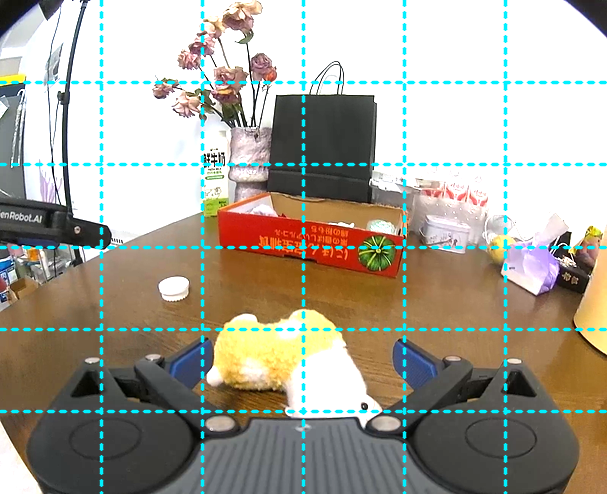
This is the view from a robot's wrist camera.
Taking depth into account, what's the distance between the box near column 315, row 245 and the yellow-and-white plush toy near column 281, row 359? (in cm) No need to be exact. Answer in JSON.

{"estimate_cm": 28}

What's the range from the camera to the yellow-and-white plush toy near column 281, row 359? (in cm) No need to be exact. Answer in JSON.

{"estimate_cm": 19}

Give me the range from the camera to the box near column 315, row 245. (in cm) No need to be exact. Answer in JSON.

{"estimate_cm": 44}

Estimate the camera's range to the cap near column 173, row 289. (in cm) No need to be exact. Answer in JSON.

{"estimate_cm": 32}

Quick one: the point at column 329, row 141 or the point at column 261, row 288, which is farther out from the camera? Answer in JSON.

{"estimate": "point at column 329, row 141"}

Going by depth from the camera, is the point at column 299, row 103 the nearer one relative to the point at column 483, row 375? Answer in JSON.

{"estimate": false}

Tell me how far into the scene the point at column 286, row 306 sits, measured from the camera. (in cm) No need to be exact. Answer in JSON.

{"estimate_cm": 34}

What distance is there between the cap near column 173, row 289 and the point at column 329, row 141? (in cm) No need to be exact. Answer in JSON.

{"estimate_cm": 47}

